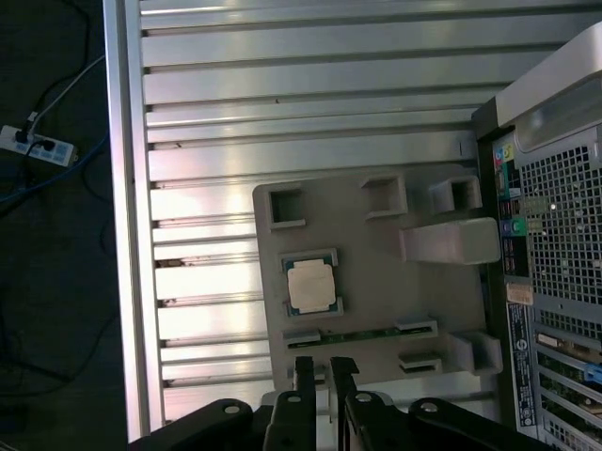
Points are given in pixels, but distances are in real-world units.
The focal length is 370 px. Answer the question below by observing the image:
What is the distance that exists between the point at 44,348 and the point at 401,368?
47.68 inches

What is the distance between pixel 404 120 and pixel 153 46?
0.883 feet

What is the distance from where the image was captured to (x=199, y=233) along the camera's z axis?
37.3cm

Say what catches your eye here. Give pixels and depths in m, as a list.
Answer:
- green memory stick (357,334): 0.362 m
- cpu (311,285): 0.352 m

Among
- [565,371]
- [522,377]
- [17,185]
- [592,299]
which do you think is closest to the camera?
[592,299]

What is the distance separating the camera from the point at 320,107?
0.382 meters

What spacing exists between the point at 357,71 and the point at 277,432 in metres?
0.370

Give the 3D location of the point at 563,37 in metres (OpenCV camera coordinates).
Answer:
(0.281, -0.206, 0.392)

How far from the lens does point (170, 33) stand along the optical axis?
0.381m

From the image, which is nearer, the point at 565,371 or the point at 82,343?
the point at 565,371

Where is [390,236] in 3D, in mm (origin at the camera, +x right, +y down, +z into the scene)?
(91, 5, 371)

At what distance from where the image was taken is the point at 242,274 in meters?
0.371

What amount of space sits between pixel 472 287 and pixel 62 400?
4.212 ft

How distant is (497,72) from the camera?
387mm

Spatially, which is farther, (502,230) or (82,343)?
(82,343)

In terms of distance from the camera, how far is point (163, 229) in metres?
0.372

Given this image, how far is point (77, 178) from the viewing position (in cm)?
116.6

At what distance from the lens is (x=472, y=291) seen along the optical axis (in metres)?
0.371
